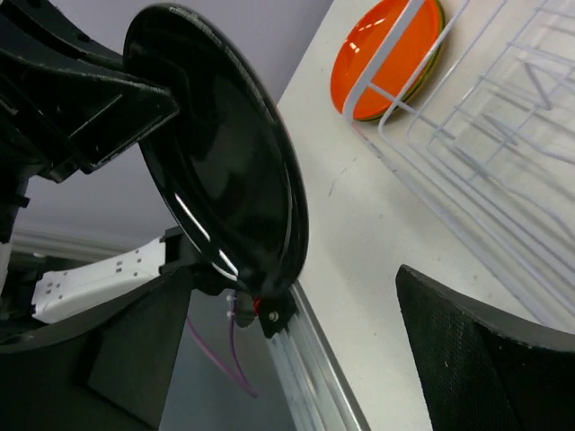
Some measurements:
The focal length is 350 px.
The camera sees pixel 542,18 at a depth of 0.292 m.
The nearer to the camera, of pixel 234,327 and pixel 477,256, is pixel 477,256.
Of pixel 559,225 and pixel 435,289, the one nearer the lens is pixel 435,289.
